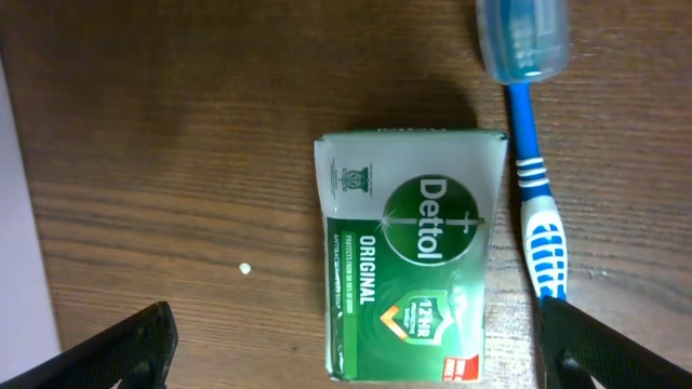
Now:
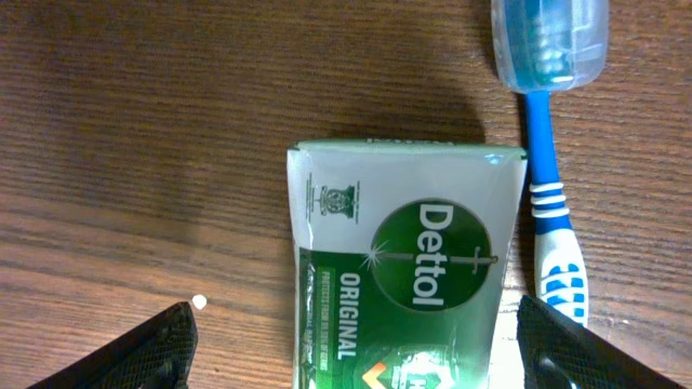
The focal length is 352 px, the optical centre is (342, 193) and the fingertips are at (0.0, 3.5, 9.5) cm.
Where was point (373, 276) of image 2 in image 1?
[385, 237]
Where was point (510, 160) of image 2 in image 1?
[491, 141]
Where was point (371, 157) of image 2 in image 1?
[380, 144]
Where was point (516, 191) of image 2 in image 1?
[497, 166]
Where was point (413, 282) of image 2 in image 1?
[417, 241]
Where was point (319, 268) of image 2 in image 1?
[343, 232]
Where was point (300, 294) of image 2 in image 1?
[328, 255]
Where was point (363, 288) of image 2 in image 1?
[378, 247]
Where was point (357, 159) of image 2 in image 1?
[369, 146]
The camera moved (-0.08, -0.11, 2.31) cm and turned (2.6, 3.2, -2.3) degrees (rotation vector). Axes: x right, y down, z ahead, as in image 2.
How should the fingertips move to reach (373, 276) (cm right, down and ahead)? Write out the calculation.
Match in image 1: (385, 237)
Lens distortion: small
Without the rotation = (385, 237) rotated by (-2.6, -3.2, 2.3) degrees = (363, 254)
Parallax in y = 254 - 276 = -22 px
Pixels from centre = 254 - 193 = 61 px
Depth = (focal length · move down - pixels from centre · move ahead) / parallax = (352 · (-0.11) - 61 · 2.31) / (-22) = (-38.72 - 140.91) / (-22) = -179.63 / (-22) = 8.2 cm
Right of the camera = (x - centre x) · depth / focal length = (373 - 342) · 8.2 / 352 = 0.7 cm
Down from the camera = (y - centre y) · depth / focal length = (276 - 193) · 8.2 / 352 = 1.9 cm
Offset = (right, down, depth) - fingertips = (0.7, 1.9, 8.2) - (0.0, 3.5, 9.5) = (0.7, -1.6, -1.3) cm
Is that point where the fingertips would close? no
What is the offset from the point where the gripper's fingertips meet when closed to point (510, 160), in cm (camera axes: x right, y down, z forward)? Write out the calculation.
Match in image 1: (491, 141)
Lens distortion: small
Without the rotation = (491, 141) rotated by (-2.6, -3.2, 2.3) degrees = (469, 164)
Parallax in x = 469 - 510 = -41 px
Pixels from centre = 469 - 342 = 127 px
Depth = (focal length · move right - pixels from centre · move ahead) / parallax = (352 · (-0.08) - 127 · 2.31) / (-41) = (-28.16 - 293.37) / (-41) = -321.53 / (-41) = 7.8 cm
Right of the camera = (x - centre x) · depth / focal length = (510 - 342) · 7.8 / 352 = 3.7 cm
Down from the camera = (y - centre y) · depth / focal length = (160 - 193) · 7.8 / 352 = -0.7 cm
Offset = (right, down, depth) - fingertips = (3.7, -0.7, 7.8) - (0.0, 3.5, 9.5) = (3.7, -4.2, -1.7) cm
Is that point where the fingertips would close? no
